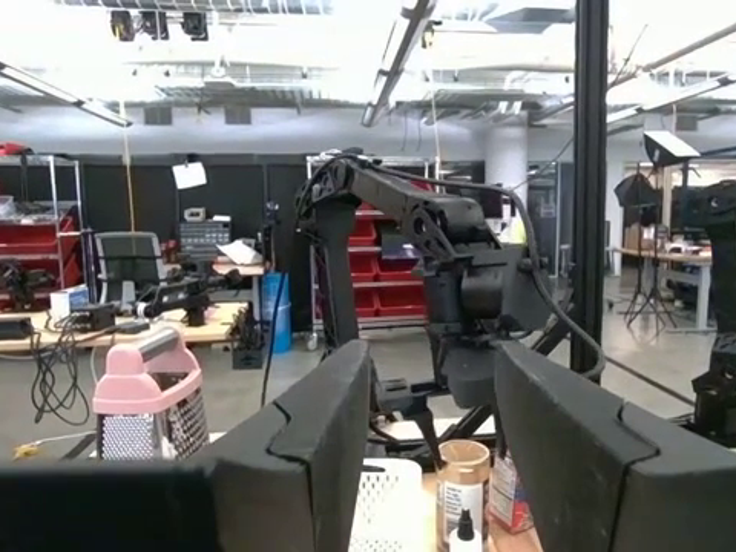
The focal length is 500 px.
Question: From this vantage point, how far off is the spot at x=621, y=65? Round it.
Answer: 4.5 meters

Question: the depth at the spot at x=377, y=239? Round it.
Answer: 4.7 meters

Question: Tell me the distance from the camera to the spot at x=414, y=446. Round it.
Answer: 0.8 meters

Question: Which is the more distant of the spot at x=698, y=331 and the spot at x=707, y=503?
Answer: The spot at x=698, y=331

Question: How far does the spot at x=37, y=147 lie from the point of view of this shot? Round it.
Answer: 5.0 meters

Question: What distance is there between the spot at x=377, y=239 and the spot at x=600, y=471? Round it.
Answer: 4.7 meters

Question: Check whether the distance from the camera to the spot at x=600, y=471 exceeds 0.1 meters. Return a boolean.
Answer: False

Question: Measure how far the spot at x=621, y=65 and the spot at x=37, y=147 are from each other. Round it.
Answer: 5.7 meters

